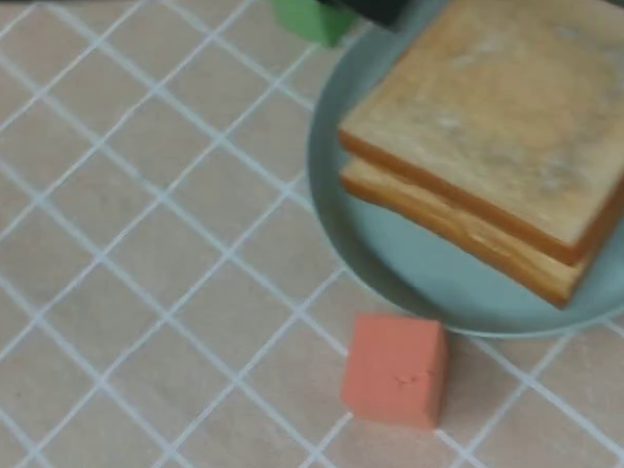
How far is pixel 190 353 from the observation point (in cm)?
42.1

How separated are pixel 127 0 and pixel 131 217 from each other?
0.437 ft

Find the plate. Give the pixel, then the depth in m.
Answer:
[416,256], 0.415 m

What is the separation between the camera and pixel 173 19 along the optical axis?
1.666 feet

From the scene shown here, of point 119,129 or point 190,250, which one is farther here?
point 119,129

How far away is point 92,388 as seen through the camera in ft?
1.395

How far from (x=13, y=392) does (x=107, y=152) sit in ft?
0.412

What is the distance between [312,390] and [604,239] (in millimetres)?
138

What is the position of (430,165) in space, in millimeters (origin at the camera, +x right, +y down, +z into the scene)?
(47, -27, 377)

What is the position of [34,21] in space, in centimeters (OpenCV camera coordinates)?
(-14.9, -11.5, 52.8)

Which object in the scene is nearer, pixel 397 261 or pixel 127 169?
pixel 397 261

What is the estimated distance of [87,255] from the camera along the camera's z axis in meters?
0.456

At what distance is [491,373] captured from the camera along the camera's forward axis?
1.266ft

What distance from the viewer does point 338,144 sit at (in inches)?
17.43

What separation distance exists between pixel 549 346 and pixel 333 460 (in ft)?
0.332

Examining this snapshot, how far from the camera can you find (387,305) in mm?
408

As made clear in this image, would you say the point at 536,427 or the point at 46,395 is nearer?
the point at 536,427

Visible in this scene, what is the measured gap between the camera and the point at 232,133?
46.7cm
